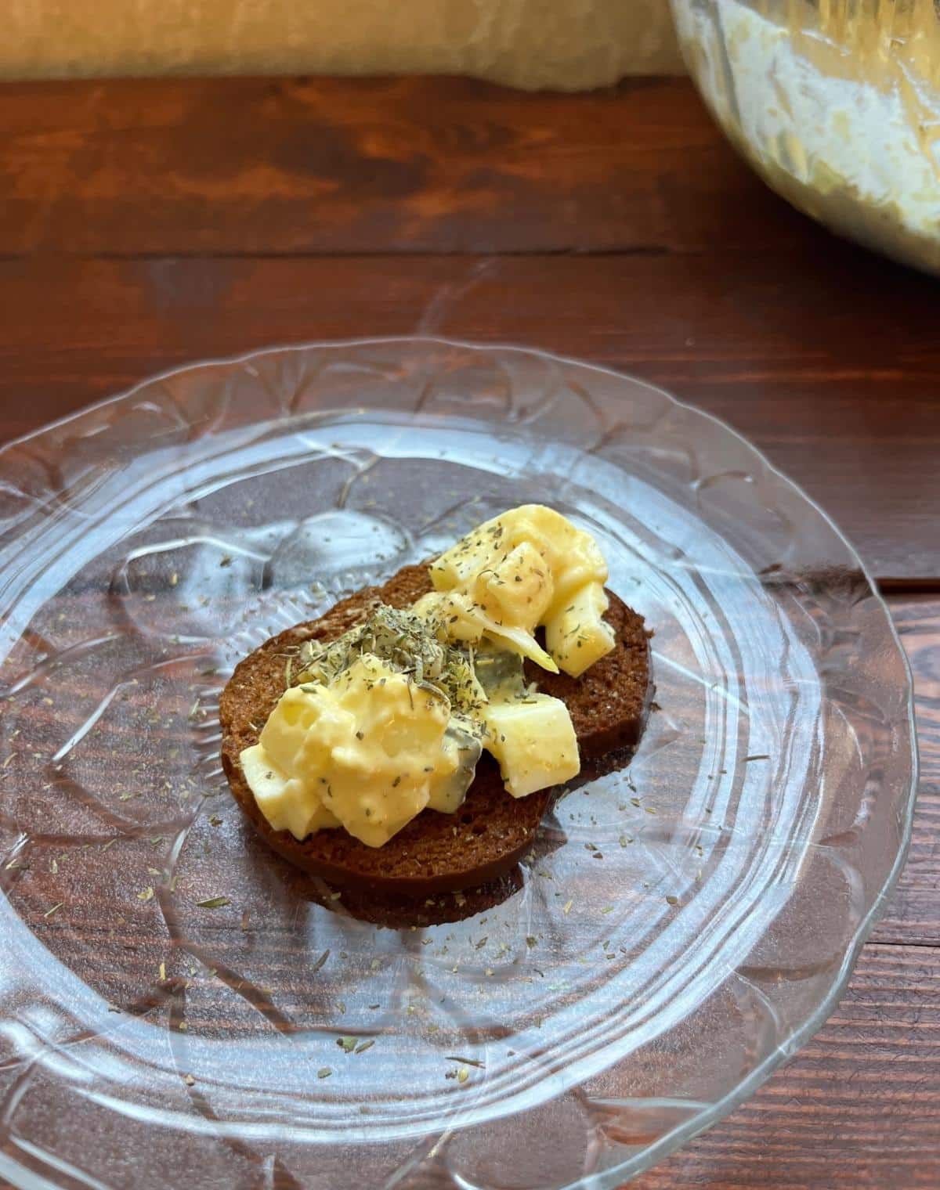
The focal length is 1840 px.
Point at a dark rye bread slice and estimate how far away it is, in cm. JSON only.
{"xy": [487, 798], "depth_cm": 41.6}
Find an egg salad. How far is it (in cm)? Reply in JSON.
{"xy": [437, 686], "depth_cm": 40.5}
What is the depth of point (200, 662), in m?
0.45
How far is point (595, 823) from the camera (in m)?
0.42
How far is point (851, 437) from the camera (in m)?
0.52
